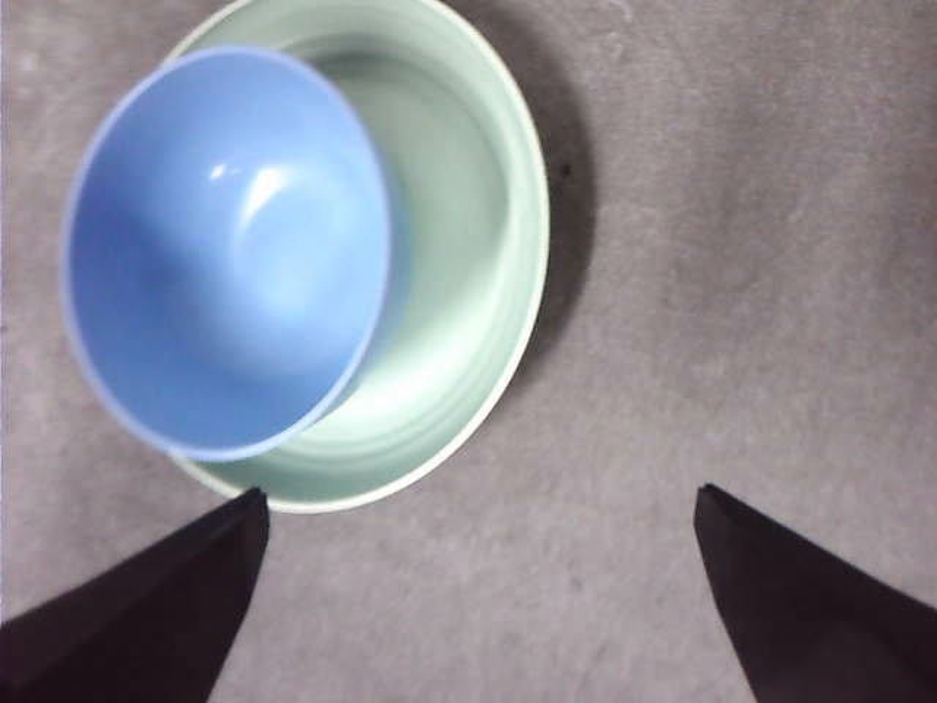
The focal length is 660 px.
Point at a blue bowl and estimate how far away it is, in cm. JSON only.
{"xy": [229, 227], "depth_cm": 28.3}
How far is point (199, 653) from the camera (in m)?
0.099
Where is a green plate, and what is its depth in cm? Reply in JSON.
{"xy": [437, 98], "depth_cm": 25.7}
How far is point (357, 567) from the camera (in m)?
0.270
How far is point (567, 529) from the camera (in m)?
0.240
